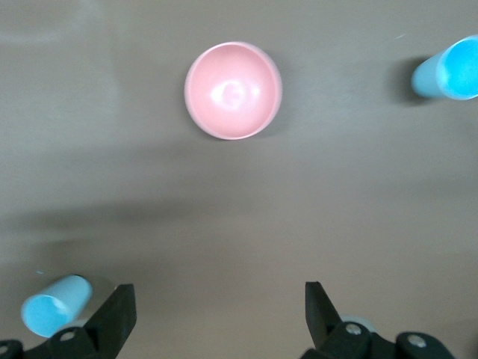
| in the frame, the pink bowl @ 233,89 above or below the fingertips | Above |
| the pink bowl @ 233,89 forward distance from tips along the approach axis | 305 millimetres |
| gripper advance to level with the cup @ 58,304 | 276 millimetres |
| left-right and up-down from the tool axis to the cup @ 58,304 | Left 276 millimetres, down 170 millimetres |
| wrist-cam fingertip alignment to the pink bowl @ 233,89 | Right 2 millimetres, up 167 millimetres |
